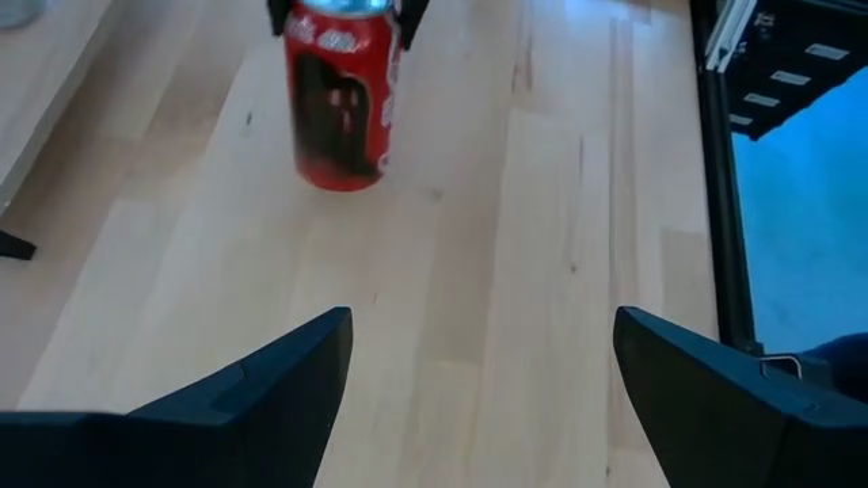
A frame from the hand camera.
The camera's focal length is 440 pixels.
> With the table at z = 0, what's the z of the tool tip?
The tips are 8.1 inches up.
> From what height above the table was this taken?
It's 12.3 inches up.
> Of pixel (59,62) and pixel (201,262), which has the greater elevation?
Pixel (59,62) is higher.
